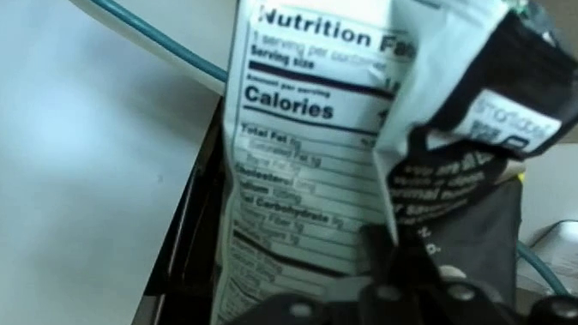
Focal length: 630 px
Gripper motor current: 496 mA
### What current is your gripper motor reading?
My gripper motor current reads 496 mA.

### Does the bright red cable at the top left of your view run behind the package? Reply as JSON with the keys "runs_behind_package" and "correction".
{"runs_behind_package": true, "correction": "The cable is blue-green, not bright red."}

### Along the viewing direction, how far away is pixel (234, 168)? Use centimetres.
About 16.1 centimetres

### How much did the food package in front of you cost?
I can't tell what the package cost from this photo.

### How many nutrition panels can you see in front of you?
I can see one nutrition panel.

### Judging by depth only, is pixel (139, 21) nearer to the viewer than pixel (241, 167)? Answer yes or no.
No

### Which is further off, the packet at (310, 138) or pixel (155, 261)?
Pixel (155, 261)

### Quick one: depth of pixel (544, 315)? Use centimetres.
About 11.9 centimetres

